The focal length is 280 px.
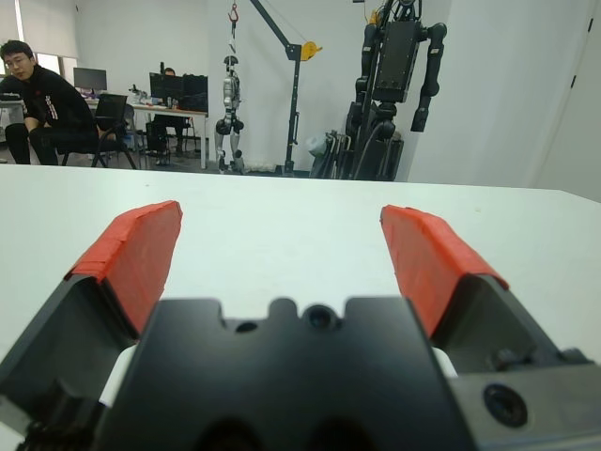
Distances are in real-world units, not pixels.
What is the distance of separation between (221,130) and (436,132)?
229.4cm

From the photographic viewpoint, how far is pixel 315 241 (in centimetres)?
36.8

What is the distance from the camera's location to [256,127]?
3.552m

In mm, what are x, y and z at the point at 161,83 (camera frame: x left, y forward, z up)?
(1549, 3593, 1950)

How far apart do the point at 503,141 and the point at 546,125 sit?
1.374 ft

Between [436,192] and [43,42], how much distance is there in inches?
192.11

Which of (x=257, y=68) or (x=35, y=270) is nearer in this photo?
(x=35, y=270)

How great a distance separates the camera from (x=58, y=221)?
0.346 m

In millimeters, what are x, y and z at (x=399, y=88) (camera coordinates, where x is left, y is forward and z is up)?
(-728, 1756, 917)

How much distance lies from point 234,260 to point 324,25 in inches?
142.02

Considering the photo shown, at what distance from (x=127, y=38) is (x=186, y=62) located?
81.3 centimetres

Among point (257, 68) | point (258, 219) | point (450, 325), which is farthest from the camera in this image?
point (257, 68)

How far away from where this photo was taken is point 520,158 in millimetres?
2891

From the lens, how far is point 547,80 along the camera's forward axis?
2.591m

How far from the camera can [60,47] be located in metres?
3.562

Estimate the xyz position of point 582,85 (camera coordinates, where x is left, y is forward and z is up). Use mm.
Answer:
(-2779, 2475, 1400)

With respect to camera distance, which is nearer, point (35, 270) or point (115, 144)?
point (35, 270)

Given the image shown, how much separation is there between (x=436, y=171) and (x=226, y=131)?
2.345 meters

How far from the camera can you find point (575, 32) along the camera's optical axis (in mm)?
2405

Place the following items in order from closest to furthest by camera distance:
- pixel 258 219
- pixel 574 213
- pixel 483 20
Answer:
pixel 258 219
pixel 574 213
pixel 483 20

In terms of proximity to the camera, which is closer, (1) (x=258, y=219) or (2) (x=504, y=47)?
(1) (x=258, y=219)

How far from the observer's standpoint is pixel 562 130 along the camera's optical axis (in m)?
2.679

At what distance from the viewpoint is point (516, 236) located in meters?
0.461
